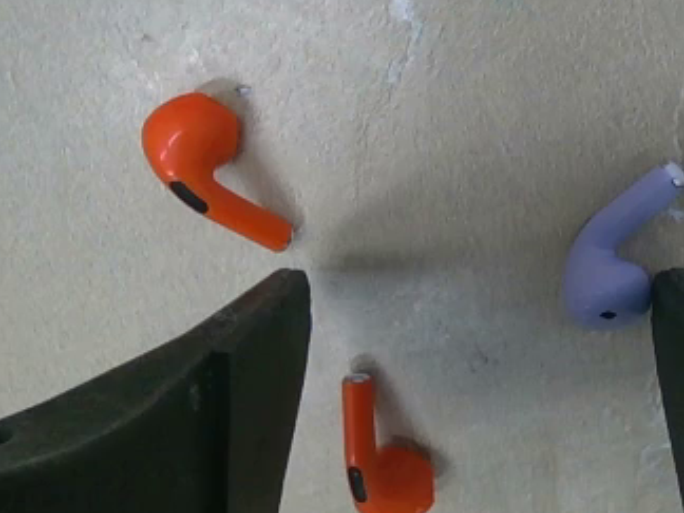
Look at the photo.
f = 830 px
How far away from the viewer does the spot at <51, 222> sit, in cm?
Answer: 17.5 cm
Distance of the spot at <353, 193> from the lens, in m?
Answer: 0.154 m
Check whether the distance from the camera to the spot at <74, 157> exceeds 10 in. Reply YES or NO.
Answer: NO
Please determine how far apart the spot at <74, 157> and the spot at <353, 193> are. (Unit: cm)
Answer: 5.4 cm
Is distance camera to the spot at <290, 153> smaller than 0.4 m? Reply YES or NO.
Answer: YES
